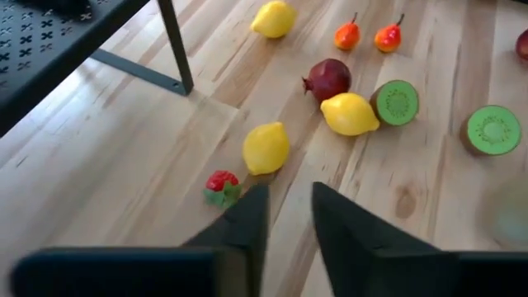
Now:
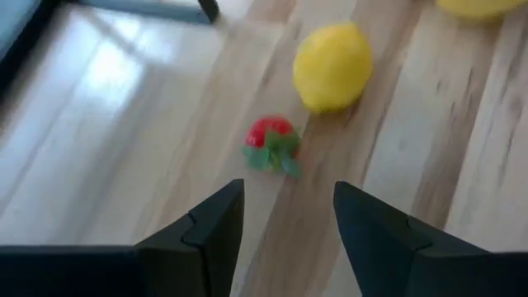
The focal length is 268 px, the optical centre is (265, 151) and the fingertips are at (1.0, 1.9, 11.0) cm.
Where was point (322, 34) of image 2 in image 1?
[263, 128]
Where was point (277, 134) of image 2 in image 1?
[230, 185]
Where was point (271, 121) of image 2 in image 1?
[226, 176]
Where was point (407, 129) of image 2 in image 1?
[304, 190]
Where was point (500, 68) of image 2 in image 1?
[352, 164]
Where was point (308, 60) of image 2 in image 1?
[253, 141]
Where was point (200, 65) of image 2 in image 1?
[173, 123]
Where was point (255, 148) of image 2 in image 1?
[212, 191]
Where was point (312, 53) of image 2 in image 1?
[256, 138]
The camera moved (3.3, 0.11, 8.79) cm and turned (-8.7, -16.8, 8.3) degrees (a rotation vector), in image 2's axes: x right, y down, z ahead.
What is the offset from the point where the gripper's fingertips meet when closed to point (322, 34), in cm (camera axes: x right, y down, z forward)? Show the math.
In image 1: (263, 128)
Lens distortion: small
With the camera's turn undone = (263, 128) rotated by (8.7, 16.8, -8.3) degrees = (338, 79)
Shift in y = 79 - 34 = 45 px
Pixels from centre = 79 - 151 = -72 px
Depth = (focal length × move down - pixels from centre × move ahead) / shift = (268 × 0.11 - (-72) × 8.79) / 45 = (29.48 - (-632.88)) / 45 = 662.36 / 45 = 14.7 cm
Right of the camera = (x - centre x) × depth / focal length = (322 - 265) × 14.7 / 268 = 3.1 cm
Down from the camera = (y - centre y) × depth / focal length = (34 - 151) × 14.7 / 268 = -6.4 cm
From the fingertips = (right, down, depth) - fingertips = (3.1, -6.4, 14.7) - (1.0, 1.9, 11.0) = (2.1, -8.3, 3.7) cm
Between the fingers? no
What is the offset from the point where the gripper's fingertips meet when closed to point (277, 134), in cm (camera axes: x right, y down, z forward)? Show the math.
In image 1: (230, 185)
Lens distortion: small
With the camera's turn undone = (230, 185) rotated by (8.7, 16.8, -8.3) degrees = (311, 143)
Shift in x = 311 - 277 = 34 px
Pixels from centre = 311 - 265 = 46 px
Depth = (focal length × move right - pixels from centre × move ahead) / shift = (268 × 3.3 - 46 × 8.79) / 34 = (884.4 - 404.34) / 34 = 480.06 / 34 = 14.1 cm
Right of the camera = (x - centre x) × depth / focal length = (277 - 265) × 14.1 / 268 = 0.6 cm
Down from the camera = (y - centre y) × depth / focal length = (134 - 151) × 14.1 / 268 = -0.9 cm
From the fingertips = (right, down, depth) - fingertips = (0.6, -0.9, 14.1) - (1.0, 1.9, 11.0) = (-0.4, -2.8, 3.1) cm
Between the fingers? no
